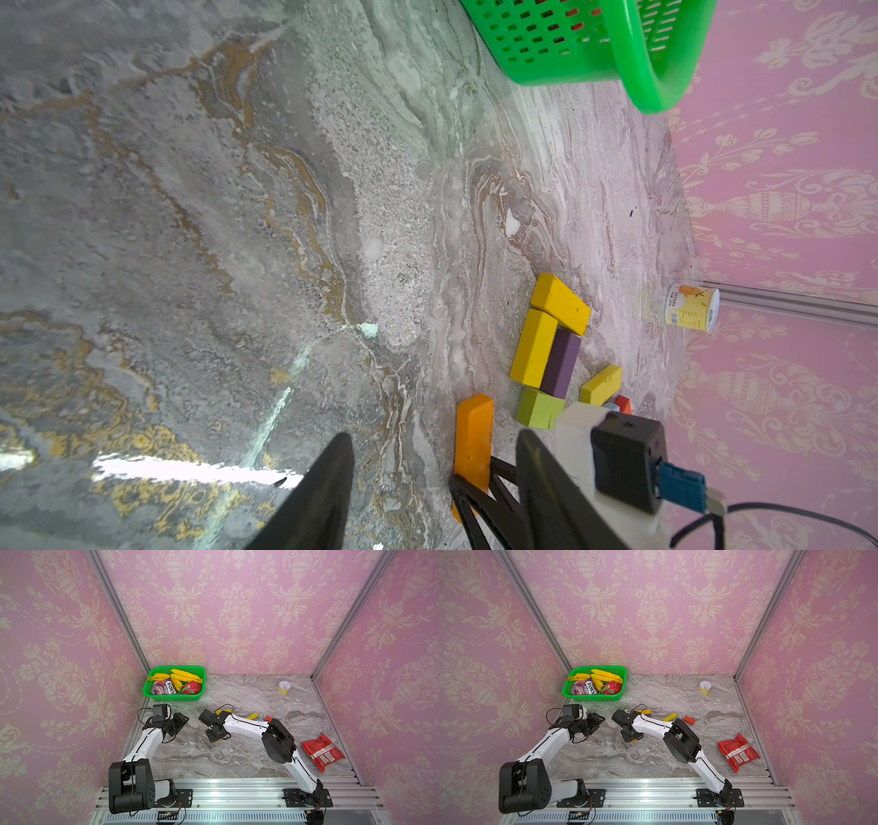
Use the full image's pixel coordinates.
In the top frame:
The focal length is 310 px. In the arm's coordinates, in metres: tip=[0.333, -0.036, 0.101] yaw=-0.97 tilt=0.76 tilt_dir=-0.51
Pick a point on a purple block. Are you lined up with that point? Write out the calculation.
Purple block: at (560, 363)
Going straight down, the gripper lands at: (326, 353)
Gap right in the image: about 0.225 m
Gap up in the image: about -0.068 m
Image right, in the arm's axes = (cos(yaw), sin(yaw)) = (cos(-0.97), sin(-0.97)) = (0.565, -0.825)
Image up, in the arm's axes = (-sin(yaw), cos(yaw)) = (0.825, 0.565)
Move = gap right * image right + gap up * image up = 0.225 * (0.565, -0.825) + (-0.068) * (0.825, 0.565) = (0.071, -0.224) m
Goal = tip + move = (0.333, -0.036) + (0.071, -0.224) = (0.404, -0.260) m
Distance to move = sqrt(0.071^2 + (-0.224)^2) = 0.235 m
Lined up (within 0.02 m)? 0.235 >= 0.02, so no
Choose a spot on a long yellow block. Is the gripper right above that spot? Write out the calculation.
Long yellow block: at (535, 347)
Going straight down, the gripper lands at: (326, 353)
Gap right in the image: about 0.174 m
Gap up in the image: about -0.038 m
Image right, in the arm's axes = (cos(yaw), sin(yaw)) = (cos(-0.97), sin(-0.97)) = (0.565, -0.825)
Image up, in the arm's axes = (-sin(yaw), cos(yaw)) = (0.825, 0.565)
Move = gap right * image right + gap up * image up = 0.174 * (0.565, -0.825) + (-0.038) * (0.825, 0.565) = (0.067, -0.165) m
Goal = tip + move = (0.333, -0.036) + (0.067, -0.165) = (0.400, -0.201) m
Distance to move = sqrt(0.067^2 + (-0.165)^2) = 0.178 m
Lined up (within 0.02 m)? 0.178 >= 0.02, so no
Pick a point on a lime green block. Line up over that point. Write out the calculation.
Lime green block: at (539, 407)
Going straight down, the gripper lands at: (326, 353)
Gap right in the image: about 0.185 m
Gap up in the image: about -0.096 m
Image right, in the arm's axes = (cos(yaw), sin(yaw)) = (cos(-0.97), sin(-0.97)) = (0.565, -0.825)
Image up, in the arm's axes = (-sin(yaw), cos(yaw)) = (0.825, 0.565)
Move = gap right * image right + gap up * image up = 0.185 * (0.565, -0.825) + (-0.096) * (0.825, 0.565) = (0.025, -0.207) m
Goal = tip + move = (0.333, -0.036) + (0.025, -0.207) = (0.358, -0.243) m
Distance to move = sqrt(0.025^2 + (-0.207)^2) = 0.209 m
Lined up to begin with (within 0.02 m)? 0.209 >= 0.02, so no
